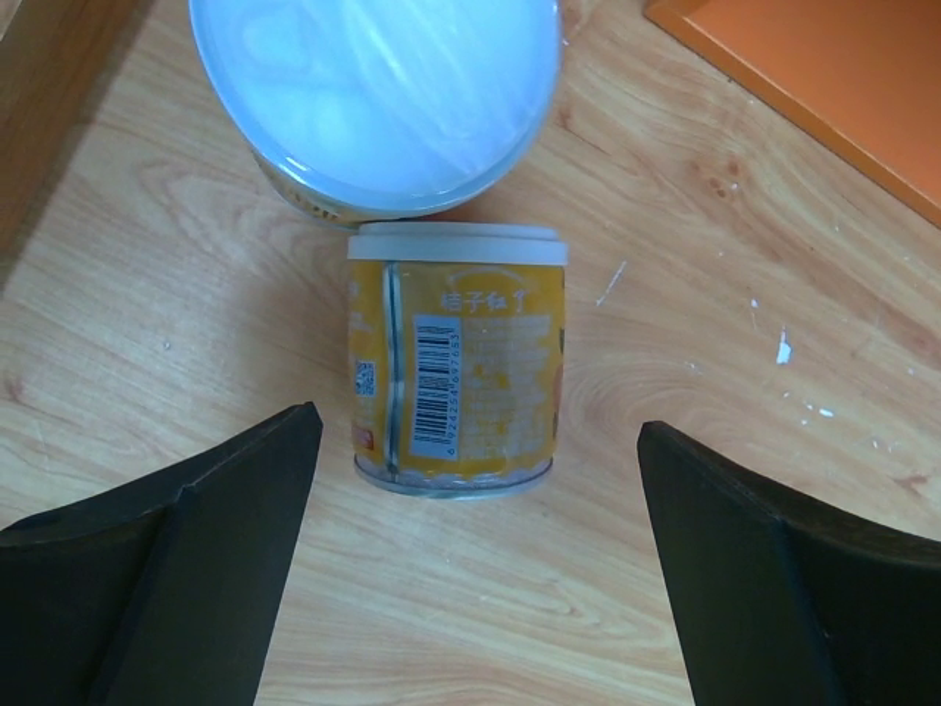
To get the white lid near 430,241 to the position of the yellow can near 456,302, move it in camera terms 0.7 cm right, 1.5 cm down and 0.2 cm forward.
to line up with the gripper, the white-lidded can near 377,109 should go in the frame to the right.
The yellow can near 456,302 is the target; the vertical direction the white-lidded can near 377,109 needs to travel in the image is down.
